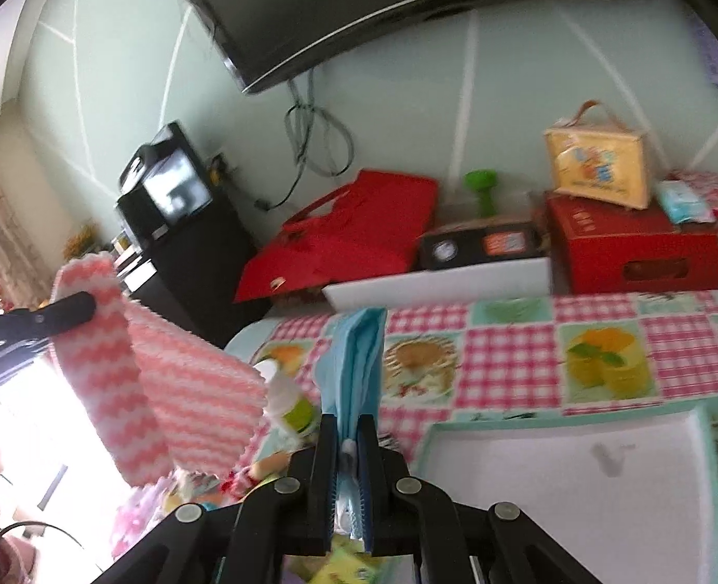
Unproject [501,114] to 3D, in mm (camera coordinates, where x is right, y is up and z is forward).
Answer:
(305, 392, 561)

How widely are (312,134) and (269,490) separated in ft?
2.71

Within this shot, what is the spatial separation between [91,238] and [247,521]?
86.64 inches

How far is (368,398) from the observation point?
119mm

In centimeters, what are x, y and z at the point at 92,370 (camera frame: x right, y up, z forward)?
(-15.0, -3.8, 12.9)

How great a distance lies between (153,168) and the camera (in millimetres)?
735

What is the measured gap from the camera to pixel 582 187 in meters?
0.48

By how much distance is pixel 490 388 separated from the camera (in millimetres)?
321

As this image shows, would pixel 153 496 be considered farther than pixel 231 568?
Yes

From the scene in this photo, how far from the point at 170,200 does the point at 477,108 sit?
2.976ft

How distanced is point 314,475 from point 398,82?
74.9 centimetres

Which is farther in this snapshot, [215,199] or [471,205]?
[215,199]

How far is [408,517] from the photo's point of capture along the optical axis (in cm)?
6.6

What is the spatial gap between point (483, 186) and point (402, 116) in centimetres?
24.1

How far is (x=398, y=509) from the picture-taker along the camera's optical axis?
0.227 feet

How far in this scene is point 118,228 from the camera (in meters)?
1.36

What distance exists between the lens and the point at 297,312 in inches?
33.44

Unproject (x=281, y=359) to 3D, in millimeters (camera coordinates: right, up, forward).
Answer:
(-133, -113, 525)

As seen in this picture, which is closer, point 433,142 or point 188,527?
point 188,527

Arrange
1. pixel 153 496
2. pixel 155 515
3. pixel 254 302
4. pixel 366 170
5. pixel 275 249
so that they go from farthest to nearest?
pixel 254 302 → pixel 275 249 → pixel 366 170 → pixel 153 496 → pixel 155 515

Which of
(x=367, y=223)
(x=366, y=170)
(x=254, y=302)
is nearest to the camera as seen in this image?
(x=367, y=223)

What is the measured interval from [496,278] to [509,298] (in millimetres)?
37

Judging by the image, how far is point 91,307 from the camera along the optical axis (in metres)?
0.14
